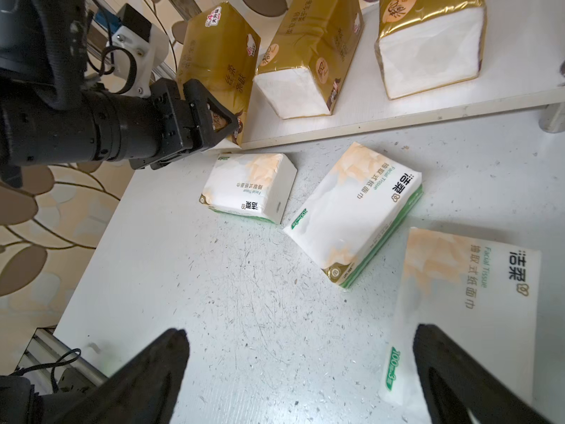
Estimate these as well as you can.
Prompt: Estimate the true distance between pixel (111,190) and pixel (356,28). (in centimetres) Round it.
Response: 71 cm

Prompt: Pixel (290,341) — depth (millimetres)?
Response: 285 mm

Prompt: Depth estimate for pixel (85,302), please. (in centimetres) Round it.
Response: 54 cm

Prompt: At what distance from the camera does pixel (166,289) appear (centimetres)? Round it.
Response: 43 cm

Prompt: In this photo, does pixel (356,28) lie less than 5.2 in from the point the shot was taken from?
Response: no

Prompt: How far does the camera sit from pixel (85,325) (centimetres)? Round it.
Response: 50 cm

